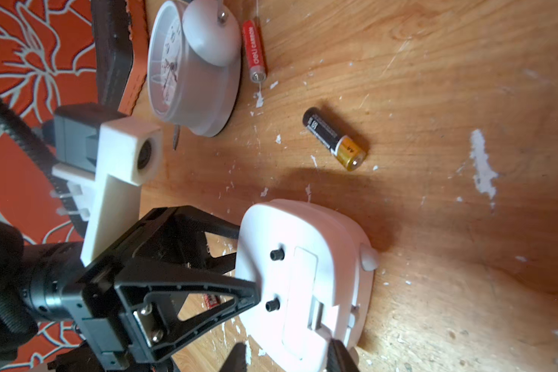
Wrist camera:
Suppose the frame gets spun around a half turn. Would the black-and-gold AA battery at pixel (340, 144) then be to the right or left of the red battery at pixel (255, 53)? -> left
Which would a vertical shutter slit moving right-to-left across the frame expose last, the red battery at pixel (255, 53) or the black-and-gold AA battery at pixel (340, 144)? -> the red battery
